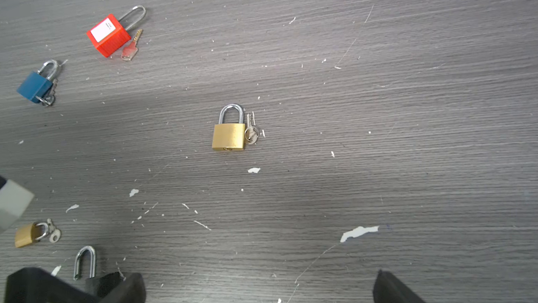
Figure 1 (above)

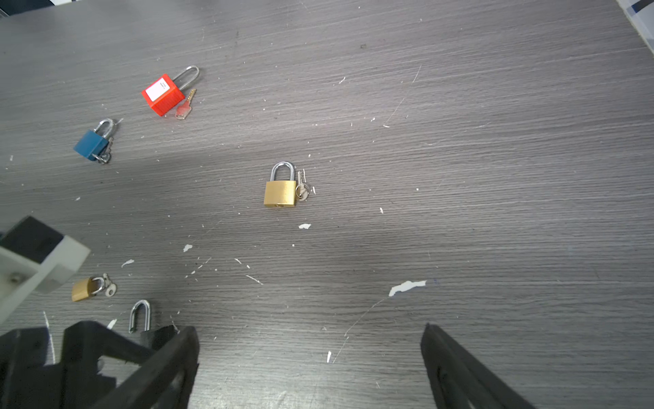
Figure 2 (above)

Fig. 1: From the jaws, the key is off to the left as seen in the photo.
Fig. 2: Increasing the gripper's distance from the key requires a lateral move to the right.
